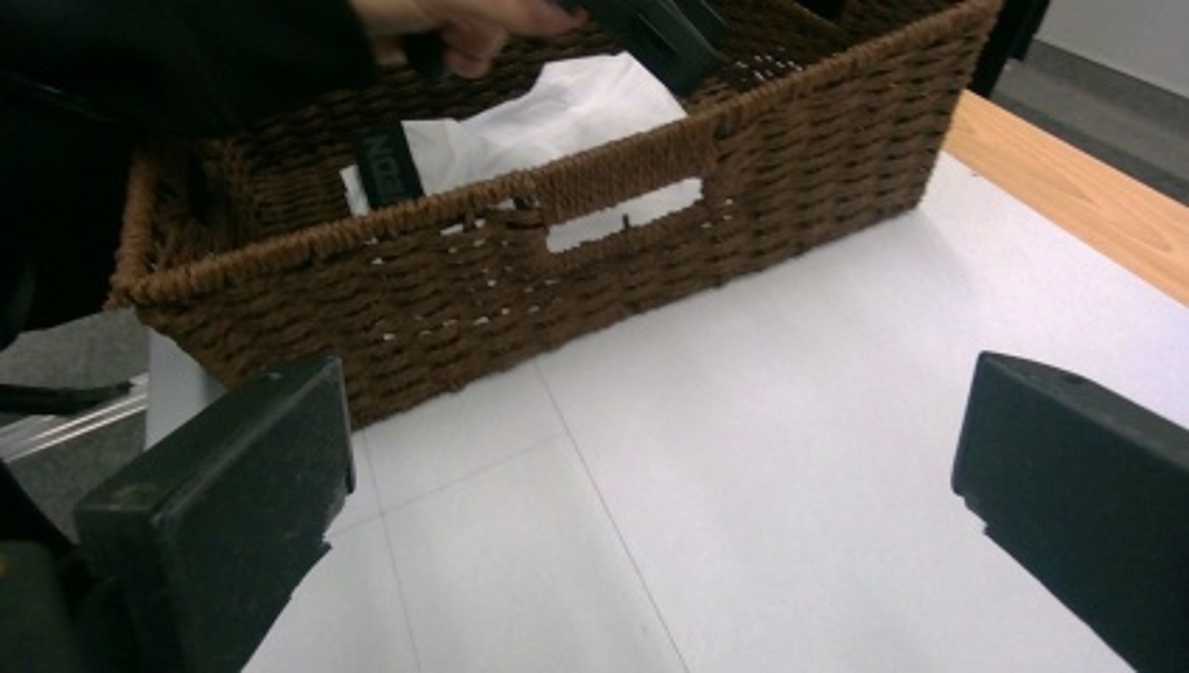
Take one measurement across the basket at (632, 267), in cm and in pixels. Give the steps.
Real size ≈ 37.3 cm
Edges: (145, 320), (971, 68)
Size in the image = sqrt((971 - 145)^2 + (320 - 68)^2) = 864 px
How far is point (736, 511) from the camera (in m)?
0.258
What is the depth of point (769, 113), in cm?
26.2
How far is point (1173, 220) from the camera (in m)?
0.366
